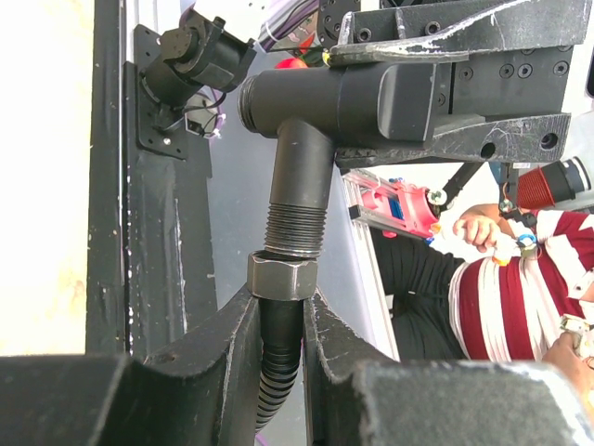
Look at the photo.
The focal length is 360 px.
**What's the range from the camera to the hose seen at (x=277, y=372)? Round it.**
12 centimeters.

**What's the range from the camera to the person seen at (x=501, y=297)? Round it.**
98 centimeters.

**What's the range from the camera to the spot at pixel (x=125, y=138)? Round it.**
44 centimeters.

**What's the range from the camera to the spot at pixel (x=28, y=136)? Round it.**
35 centimeters.

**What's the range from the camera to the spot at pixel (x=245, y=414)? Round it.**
8 centimeters.

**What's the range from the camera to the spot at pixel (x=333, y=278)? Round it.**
68 centimeters.

